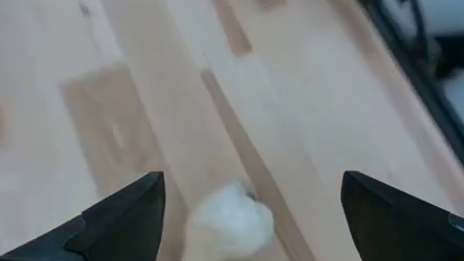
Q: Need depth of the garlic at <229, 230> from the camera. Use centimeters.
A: roughly 17.1 centimeters
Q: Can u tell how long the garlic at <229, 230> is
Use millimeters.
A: roughly 53 millimeters
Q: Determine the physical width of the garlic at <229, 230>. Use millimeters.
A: roughly 33 millimeters
